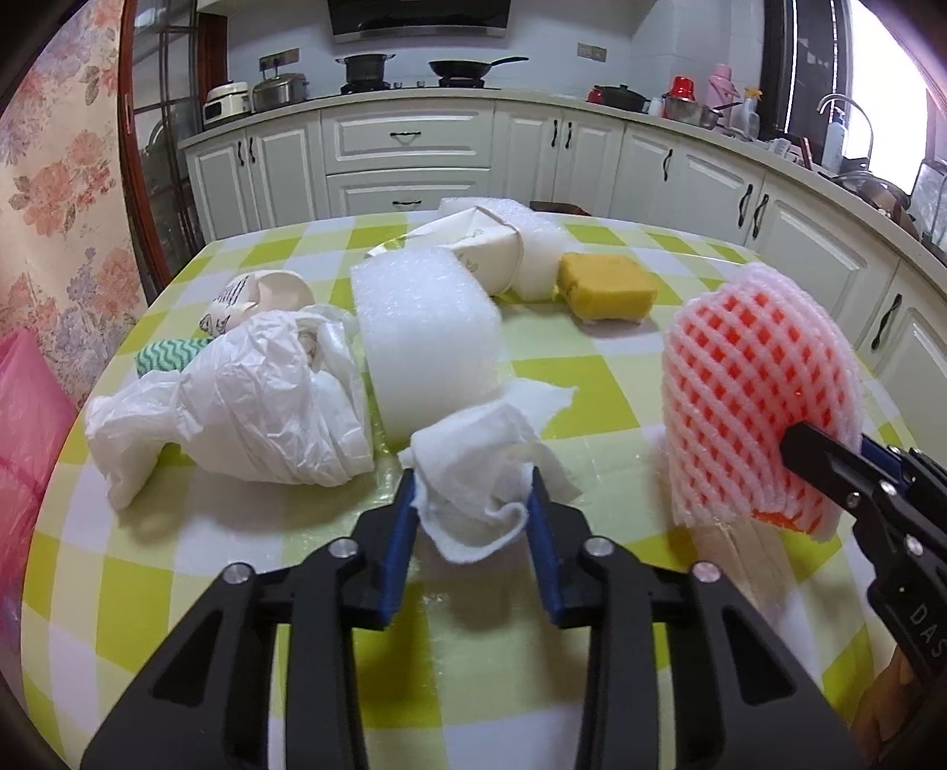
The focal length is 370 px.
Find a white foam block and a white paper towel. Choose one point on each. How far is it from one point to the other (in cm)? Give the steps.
White foam block: at (429, 321), depth ~ 12.8 cm
White paper towel: at (474, 461), depth ~ 10.9 cm
Offset across the image ~ 4.8 cm
Depth offset = 12.8 - 10.9 = 1.9 cm
Total distance = sqrt(offset across the image**2 + depth offset**2) = sqrt(4.8**2 + 1.9**2) = 5.2 cm
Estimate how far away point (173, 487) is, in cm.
13.4
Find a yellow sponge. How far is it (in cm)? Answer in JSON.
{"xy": [599, 287], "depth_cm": 21.5}
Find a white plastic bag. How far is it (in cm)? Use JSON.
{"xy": [271, 402], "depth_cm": 11.4}
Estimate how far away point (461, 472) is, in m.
0.11
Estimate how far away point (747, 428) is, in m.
0.10
